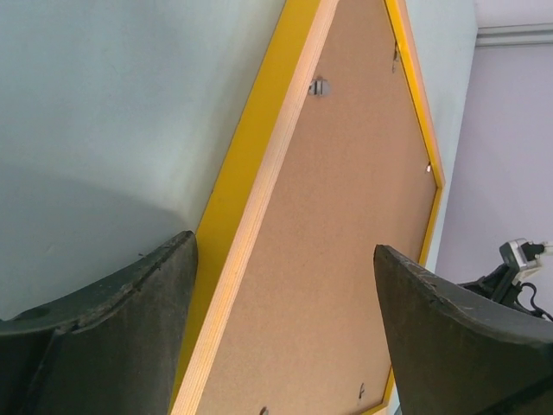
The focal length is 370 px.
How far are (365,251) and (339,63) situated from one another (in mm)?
164

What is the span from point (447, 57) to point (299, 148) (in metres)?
0.42

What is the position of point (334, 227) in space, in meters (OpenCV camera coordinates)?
(0.040, 0.014, 0.252)

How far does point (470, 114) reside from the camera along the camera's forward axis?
28.84 inches

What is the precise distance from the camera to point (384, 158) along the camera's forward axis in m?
0.32

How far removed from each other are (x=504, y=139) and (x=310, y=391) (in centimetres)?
66.5

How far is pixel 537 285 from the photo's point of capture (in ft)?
2.24

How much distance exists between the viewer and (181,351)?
0.13 metres

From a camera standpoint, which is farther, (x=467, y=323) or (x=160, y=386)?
(x=160, y=386)

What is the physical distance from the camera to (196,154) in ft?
0.49

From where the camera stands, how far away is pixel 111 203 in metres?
0.12

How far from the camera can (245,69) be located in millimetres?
165

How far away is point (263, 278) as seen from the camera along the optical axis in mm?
182

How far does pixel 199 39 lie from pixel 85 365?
0.12m

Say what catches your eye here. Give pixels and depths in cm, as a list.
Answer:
- yellow rail [242, 190]: 15.2 cm
- board [346, 216]: 26.5 cm

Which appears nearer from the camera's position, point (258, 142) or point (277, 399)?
point (258, 142)

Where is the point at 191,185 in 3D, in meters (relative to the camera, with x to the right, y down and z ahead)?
(-0.034, -0.009, 0.150)

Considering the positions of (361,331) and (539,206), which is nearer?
(361,331)
